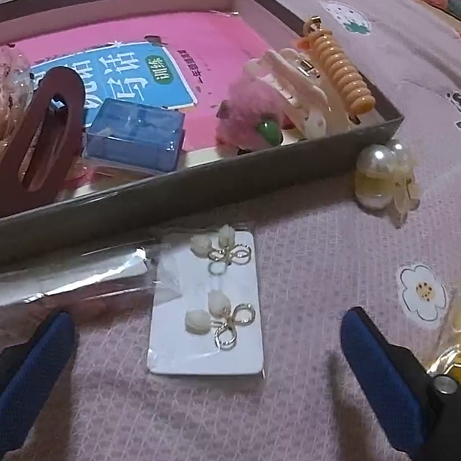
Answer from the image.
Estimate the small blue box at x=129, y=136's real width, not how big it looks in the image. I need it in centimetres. 4.3 centimetres.
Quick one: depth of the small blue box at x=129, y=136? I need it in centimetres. 14.4 centimetres.
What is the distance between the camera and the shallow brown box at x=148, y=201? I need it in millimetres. 130 millimetres.
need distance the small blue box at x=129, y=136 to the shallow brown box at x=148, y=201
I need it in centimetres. 3.5 centimetres.
